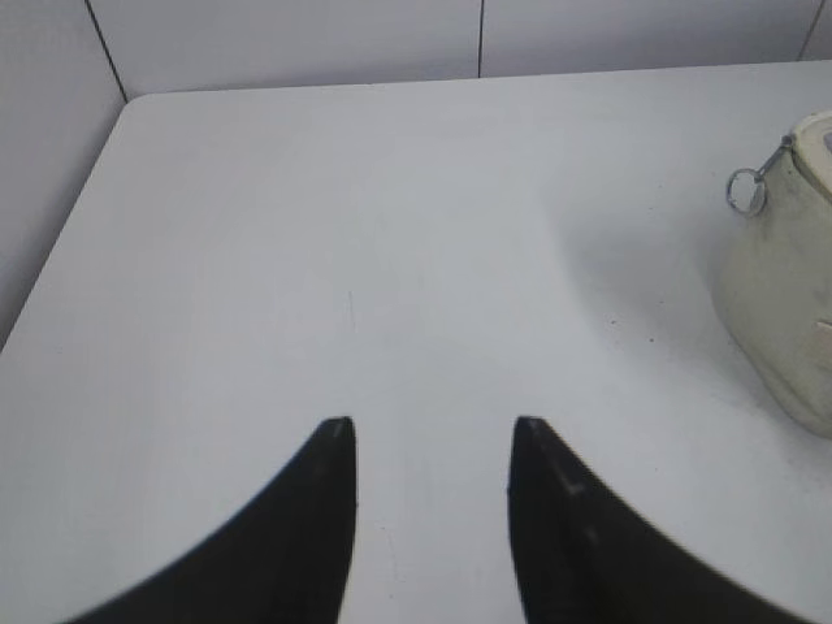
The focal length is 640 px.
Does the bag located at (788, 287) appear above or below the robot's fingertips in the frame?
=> In the frame, the bag located at (788, 287) is above the robot's fingertips.
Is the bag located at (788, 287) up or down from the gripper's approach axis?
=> It's down.
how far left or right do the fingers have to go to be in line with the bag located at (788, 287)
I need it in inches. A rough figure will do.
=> Close to 8 in to the right.
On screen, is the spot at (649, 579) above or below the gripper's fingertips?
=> The spot at (649, 579) appears below the gripper's fingertips in the picture.
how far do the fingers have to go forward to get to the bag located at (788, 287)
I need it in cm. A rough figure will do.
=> 25 cm along the approach axis.
